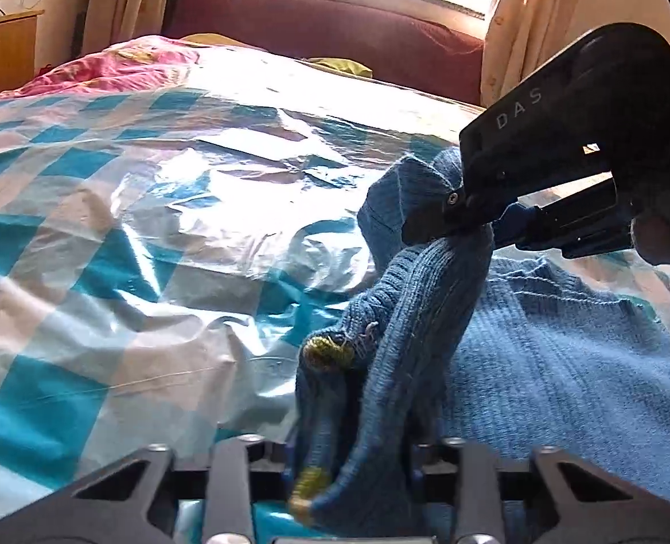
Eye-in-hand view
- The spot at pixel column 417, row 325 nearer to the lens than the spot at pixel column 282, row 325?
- Yes.
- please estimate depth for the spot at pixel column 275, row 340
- Its depth is about 22 cm.
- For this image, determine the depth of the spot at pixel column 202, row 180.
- 34 cm from the camera.
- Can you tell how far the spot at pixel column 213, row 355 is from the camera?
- 20 cm from the camera.
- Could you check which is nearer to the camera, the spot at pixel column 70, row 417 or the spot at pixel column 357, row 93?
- The spot at pixel column 70, row 417, I think.
